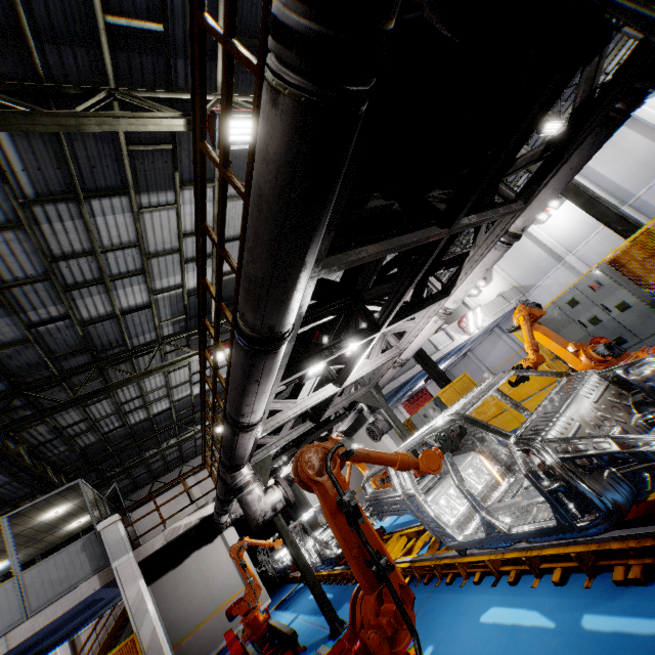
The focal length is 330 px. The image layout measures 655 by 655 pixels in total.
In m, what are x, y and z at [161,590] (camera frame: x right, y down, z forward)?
(-6.45, 10.18, 12.70)

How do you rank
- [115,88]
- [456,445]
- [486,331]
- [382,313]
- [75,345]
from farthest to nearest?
1. [486,331]
2. [75,345]
3. [115,88]
4. [382,313]
5. [456,445]

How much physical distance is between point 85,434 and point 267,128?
616 inches

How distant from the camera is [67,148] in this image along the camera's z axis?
19.0 feet

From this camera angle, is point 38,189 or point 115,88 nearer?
point 115,88

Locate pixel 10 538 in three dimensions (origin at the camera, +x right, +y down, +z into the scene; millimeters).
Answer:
(-9513, 6347, 9836)

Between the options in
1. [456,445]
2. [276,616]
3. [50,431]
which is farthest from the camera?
[50,431]

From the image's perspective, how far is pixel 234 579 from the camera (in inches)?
531

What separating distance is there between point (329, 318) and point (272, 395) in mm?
1509

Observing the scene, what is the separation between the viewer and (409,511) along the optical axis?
4.76m

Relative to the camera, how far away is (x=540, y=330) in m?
5.77

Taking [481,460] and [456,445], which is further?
[481,460]

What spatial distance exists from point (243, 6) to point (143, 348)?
30.8 ft

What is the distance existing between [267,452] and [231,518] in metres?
7.86

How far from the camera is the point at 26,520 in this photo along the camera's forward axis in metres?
11.0

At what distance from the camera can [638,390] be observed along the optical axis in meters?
3.55

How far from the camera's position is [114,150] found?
20.7 feet

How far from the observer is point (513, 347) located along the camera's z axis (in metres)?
28.3

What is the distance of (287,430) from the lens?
7.99m

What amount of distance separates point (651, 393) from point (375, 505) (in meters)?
4.04

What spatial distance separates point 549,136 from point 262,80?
18.7 metres

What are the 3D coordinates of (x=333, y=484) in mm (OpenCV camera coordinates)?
(44, 1241, 2588)

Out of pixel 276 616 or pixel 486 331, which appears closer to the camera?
pixel 276 616
